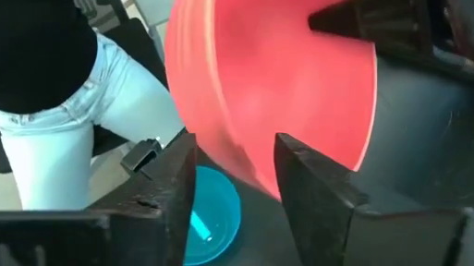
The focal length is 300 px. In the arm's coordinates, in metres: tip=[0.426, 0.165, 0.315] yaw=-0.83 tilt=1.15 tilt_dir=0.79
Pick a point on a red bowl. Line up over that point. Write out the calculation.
Red bowl: pixel (267, 77)
Going straight down, the gripper lands at: (244, 168)
Gap right in the image ≈ 0.021 m
Gap up in the image ≈ 0.099 m
Image right, in the arm's axes = (cos(yaw), sin(yaw)) = (cos(-0.83), sin(-0.83)) = (0.675, -0.738)
Image up, in the arm's axes = (-sin(yaw), cos(yaw)) = (0.738, 0.675)
Move = gap right × image right + gap up × image up = 0.021 × (0.675, -0.738) + 0.099 × (0.738, 0.675) = (0.087, 0.051) m
Target = tip + move = (0.426, 0.165) + (0.087, 0.051) = (0.513, 0.216) m
Distance to move = √(0.087² + 0.051²) = 0.101 m
Lined up before moving (within 0.02 m)? 0.101 ≥ 0.02, so no
